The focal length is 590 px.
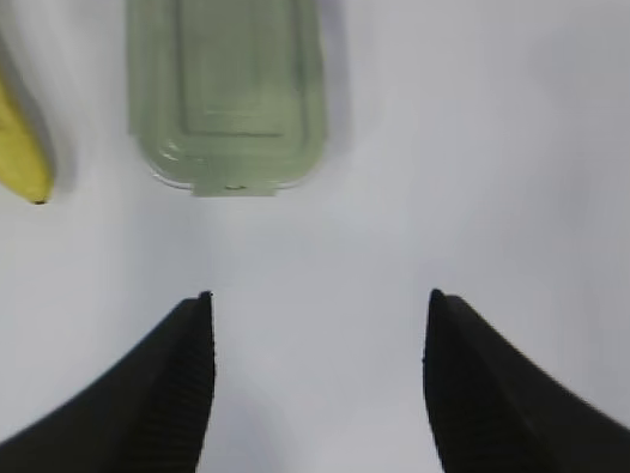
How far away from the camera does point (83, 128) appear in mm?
350

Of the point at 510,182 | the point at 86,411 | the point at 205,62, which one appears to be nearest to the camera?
the point at 86,411

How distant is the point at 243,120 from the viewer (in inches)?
12.30

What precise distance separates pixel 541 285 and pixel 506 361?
338mm

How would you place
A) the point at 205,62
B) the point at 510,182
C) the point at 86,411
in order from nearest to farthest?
the point at 86,411 → the point at 205,62 → the point at 510,182

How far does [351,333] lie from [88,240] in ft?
0.55

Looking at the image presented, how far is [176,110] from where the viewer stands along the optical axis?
12.01 inches

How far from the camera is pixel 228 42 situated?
1.036ft

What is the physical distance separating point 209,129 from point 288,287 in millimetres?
112

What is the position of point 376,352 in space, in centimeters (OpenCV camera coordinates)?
(3.9, 7.3, 37.2)

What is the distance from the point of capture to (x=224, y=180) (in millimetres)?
309

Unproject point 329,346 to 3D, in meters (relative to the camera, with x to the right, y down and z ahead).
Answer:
(0.009, 0.068, 0.366)

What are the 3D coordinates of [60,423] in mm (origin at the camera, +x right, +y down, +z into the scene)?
(-32, 24, 77)

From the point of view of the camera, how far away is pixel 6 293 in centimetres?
33.1

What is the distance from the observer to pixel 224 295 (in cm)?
35.6

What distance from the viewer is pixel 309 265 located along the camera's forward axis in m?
0.37

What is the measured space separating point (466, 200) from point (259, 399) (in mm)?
188

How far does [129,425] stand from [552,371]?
0.38m

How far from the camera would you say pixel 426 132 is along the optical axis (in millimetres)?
401

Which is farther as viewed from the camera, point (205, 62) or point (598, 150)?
point (598, 150)

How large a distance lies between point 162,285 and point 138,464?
0.28 meters
